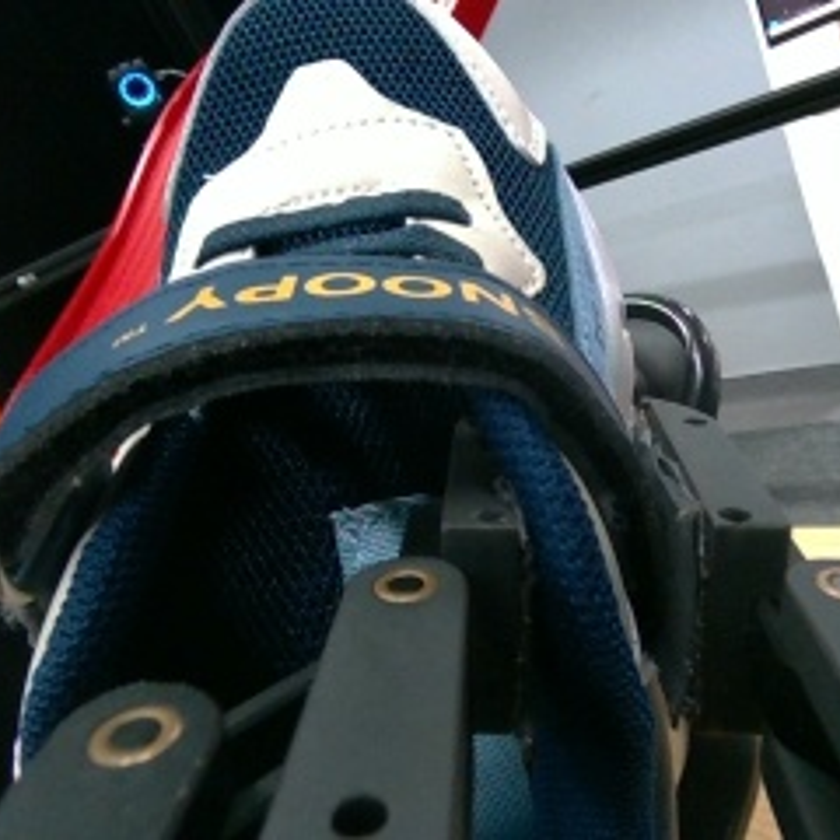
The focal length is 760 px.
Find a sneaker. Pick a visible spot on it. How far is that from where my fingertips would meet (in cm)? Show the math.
Where the fingertips would meet: pixel (576, 463), depth ≈ 11.2 cm
Sneaker: pixel (372, 166), depth ≈ 10.1 cm
Ahead = object depth - fingertip depth = 10.1 - 11.2 = -1.1 cm
Right of the fingertips ≈ -2.8 cm
Down from the fingertips ≈ -4.0 cm
Total distance = √(ahead² + right² + down²) = √((-1.1)² + (-2.8)² + (-4.0)²) = 5.0 cm
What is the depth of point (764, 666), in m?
0.076
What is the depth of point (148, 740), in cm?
5.7
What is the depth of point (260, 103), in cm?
11.1
